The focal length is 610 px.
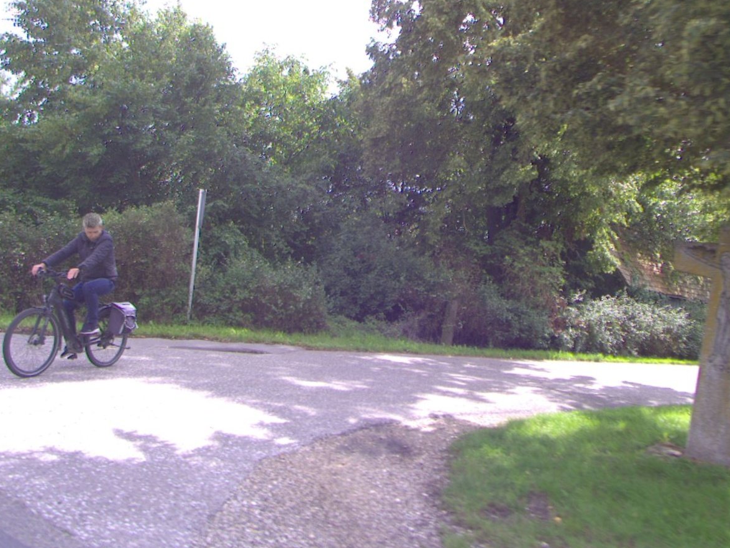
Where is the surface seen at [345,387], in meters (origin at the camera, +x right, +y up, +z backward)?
(-0.27, -1.50, -8.45)

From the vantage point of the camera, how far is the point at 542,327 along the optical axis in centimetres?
1571

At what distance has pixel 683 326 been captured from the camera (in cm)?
2043

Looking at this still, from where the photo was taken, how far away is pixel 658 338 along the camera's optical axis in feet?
62.3

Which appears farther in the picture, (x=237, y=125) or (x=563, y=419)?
(x=237, y=125)

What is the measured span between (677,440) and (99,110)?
1202 centimetres

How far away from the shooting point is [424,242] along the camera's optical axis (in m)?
21.1

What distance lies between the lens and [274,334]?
41.7 ft

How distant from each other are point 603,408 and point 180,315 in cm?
780

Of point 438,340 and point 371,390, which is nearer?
point 371,390

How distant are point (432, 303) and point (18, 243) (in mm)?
9403

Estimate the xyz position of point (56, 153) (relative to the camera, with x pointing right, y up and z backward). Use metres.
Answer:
(-6.33, 2.37, -12.73)

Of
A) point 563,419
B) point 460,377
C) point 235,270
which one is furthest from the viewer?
point 235,270

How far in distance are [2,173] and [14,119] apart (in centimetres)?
129

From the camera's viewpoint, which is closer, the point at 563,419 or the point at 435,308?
the point at 563,419

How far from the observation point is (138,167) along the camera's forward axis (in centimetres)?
1648

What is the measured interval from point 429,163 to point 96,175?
9617mm

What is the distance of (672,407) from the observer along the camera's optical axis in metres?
10.2

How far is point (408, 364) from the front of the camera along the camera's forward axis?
11.5 metres

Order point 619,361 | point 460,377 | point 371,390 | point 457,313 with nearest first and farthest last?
1. point 371,390
2. point 460,377
3. point 457,313
4. point 619,361

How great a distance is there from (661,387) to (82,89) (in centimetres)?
1404

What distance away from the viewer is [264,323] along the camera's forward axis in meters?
13.4

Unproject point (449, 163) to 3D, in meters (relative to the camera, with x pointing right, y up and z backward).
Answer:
(2.53, 3.17, -18.36)
